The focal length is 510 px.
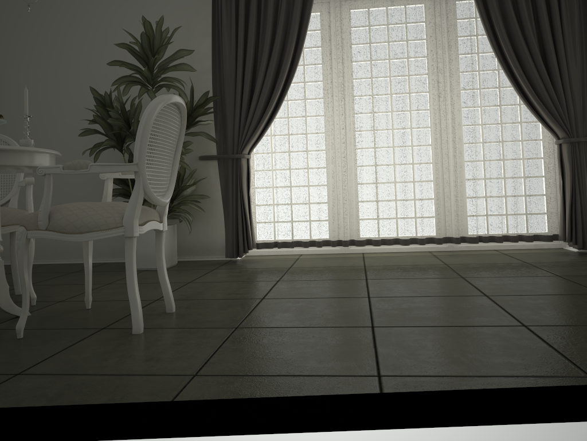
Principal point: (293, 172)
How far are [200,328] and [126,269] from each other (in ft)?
1.36

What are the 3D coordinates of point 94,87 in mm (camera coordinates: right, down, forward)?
(-1942, -830, 4947)

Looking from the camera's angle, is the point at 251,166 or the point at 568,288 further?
the point at 251,166

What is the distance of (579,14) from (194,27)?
3.41 meters

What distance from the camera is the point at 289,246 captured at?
15.0 ft

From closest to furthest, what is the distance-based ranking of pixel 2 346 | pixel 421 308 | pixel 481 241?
pixel 2 346, pixel 421 308, pixel 481 241

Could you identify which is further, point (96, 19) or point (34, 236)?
point (96, 19)

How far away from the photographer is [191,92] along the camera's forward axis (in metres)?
4.38

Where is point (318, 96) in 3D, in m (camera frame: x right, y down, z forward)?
(0.23, -0.69, 4.59)

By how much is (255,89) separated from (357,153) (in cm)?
106

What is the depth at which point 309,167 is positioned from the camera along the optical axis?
4.64 meters

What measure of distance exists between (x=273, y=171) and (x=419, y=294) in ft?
7.27

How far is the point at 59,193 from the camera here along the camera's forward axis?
195 inches

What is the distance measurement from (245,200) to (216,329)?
224 cm

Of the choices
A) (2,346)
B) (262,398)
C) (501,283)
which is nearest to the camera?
(262,398)

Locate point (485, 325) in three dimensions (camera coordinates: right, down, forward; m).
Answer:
(0.79, 0.63, 2.09)

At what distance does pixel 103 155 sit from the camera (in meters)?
4.91

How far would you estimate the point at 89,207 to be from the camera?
2.27 metres

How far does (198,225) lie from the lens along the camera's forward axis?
4.76 metres

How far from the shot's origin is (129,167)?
2.17 m

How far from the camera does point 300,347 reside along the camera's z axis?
1881 millimetres

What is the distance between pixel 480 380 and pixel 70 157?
447cm

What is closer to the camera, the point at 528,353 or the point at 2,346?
the point at 528,353
